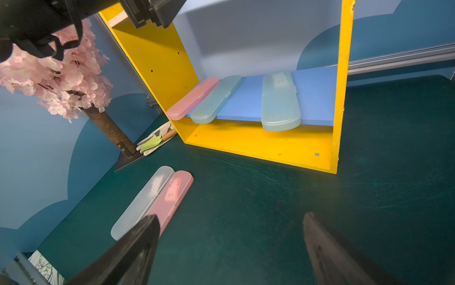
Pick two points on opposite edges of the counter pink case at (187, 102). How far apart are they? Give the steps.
Actual size ≈ 22.1 cm
Opposite edges: (169, 118), (217, 78)
Size in pixels = √((217 - 169)² + (118 - 78)²) = 62 px
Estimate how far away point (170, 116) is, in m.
0.490
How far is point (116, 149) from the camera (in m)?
0.735
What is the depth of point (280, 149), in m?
0.456
